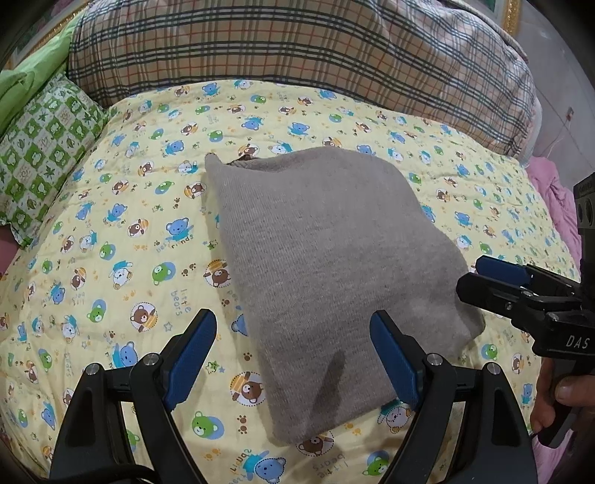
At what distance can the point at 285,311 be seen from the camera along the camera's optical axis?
145 millimetres

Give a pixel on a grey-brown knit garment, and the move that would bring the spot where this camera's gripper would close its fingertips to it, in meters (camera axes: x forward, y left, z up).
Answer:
(327, 268), offset (0.029, -0.025, 0.022)

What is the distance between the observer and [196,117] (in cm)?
33.2

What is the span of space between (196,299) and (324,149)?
0.232 meters

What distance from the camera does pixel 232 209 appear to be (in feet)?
0.632

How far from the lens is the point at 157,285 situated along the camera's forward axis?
20.6 cm

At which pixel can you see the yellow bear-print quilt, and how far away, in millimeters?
(111,231), 232 millimeters

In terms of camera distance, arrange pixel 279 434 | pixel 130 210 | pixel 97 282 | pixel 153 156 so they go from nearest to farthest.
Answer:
pixel 279 434 → pixel 97 282 → pixel 130 210 → pixel 153 156

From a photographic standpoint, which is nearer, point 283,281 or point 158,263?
point 283,281

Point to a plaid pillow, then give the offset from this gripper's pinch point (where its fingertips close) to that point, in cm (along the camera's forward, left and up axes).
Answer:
[297, 60], offset (21.0, -1.1, 41.1)

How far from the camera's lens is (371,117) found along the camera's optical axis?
39.9 centimetres

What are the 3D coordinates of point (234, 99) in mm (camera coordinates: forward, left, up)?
(354, 109, 281)

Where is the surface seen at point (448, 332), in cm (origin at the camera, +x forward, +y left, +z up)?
(17.0, -14.8, -7.7)

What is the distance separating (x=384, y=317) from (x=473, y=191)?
1.392 ft

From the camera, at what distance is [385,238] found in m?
0.183

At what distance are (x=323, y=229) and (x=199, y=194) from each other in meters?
0.185

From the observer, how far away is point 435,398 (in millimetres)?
51

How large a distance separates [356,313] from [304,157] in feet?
0.663

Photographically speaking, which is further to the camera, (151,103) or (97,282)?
(151,103)

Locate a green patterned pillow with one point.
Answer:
(40, 148)

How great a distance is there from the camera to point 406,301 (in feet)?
0.543
